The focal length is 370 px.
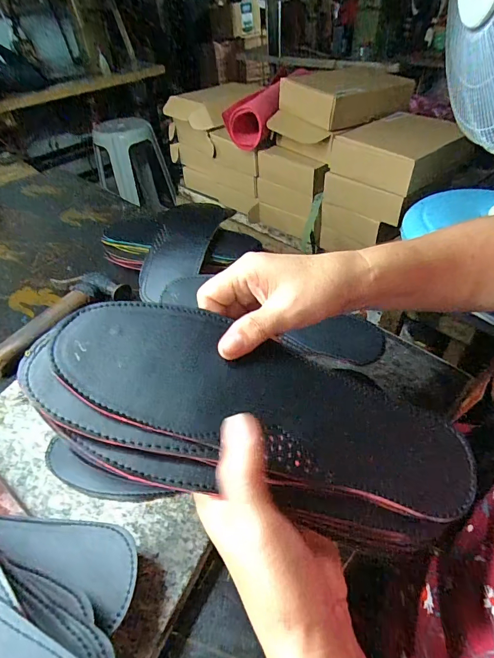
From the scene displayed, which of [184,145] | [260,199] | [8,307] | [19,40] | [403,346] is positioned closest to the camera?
[403,346]

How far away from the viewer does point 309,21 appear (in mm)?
2113

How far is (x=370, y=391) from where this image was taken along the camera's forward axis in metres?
0.246

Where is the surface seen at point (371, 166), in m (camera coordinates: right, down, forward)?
(0.262, -0.341, 0.777)

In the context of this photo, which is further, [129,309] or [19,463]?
[19,463]

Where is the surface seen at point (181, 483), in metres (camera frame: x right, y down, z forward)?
(-0.035, 0.083, 0.198)

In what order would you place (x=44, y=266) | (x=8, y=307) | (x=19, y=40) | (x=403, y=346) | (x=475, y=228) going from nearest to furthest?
(x=475, y=228)
(x=403, y=346)
(x=8, y=307)
(x=44, y=266)
(x=19, y=40)

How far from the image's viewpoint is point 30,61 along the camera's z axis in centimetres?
177.9

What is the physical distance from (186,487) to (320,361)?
0.240 meters

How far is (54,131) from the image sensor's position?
2167 mm

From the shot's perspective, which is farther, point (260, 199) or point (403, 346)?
point (260, 199)

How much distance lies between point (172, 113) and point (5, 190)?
601 millimetres

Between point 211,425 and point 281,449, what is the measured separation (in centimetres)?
4.3

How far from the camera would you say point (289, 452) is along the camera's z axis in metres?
0.212

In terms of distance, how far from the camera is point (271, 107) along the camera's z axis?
1057 mm

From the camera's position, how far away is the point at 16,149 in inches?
71.39

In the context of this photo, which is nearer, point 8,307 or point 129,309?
point 129,309

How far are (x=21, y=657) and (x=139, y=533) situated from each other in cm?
10.8

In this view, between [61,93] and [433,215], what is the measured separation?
2.142 meters

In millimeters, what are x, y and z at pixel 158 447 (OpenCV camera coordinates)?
(-49, 66, 205)

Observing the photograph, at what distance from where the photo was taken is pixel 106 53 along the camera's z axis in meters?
2.006

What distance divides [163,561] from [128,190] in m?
2.138

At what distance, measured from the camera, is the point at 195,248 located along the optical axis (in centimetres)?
51.1
